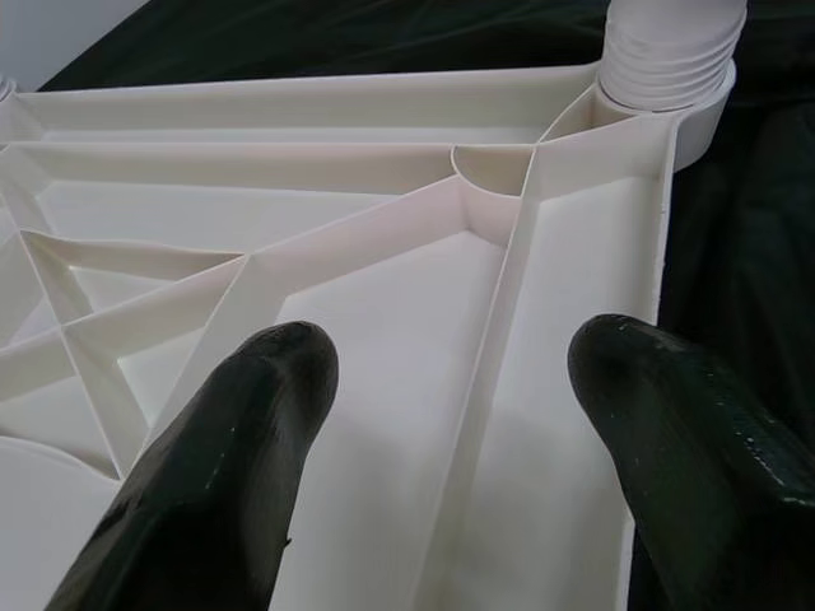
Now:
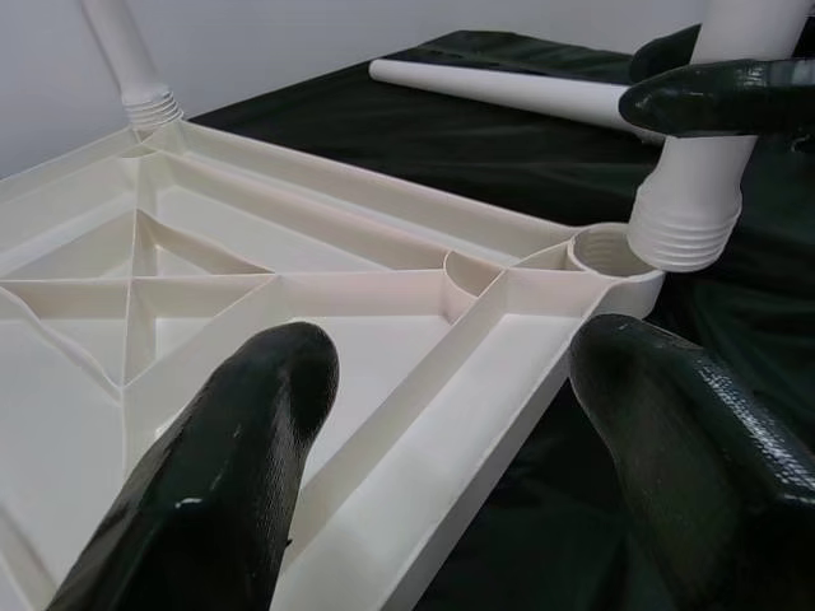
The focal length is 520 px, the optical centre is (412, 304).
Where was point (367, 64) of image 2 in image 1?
out of view
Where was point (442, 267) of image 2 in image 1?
[455, 172]
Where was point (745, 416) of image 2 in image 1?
on the gripper
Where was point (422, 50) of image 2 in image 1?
out of view
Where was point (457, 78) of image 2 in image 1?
out of view
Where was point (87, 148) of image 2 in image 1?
out of view
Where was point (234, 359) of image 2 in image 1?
on the gripper
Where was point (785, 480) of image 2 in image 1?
on the gripper
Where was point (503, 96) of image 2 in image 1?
out of view
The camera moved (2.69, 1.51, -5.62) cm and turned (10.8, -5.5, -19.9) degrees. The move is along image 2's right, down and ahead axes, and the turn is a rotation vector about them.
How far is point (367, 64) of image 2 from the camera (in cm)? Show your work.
Same point in image 1: out of view, so can't triangulate
Estimated depth ≈ 59.9 cm
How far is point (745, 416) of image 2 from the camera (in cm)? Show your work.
Same point in image 1: it moves with the camera, so can't triangulate
Estimated depth ≈ 6.3 cm
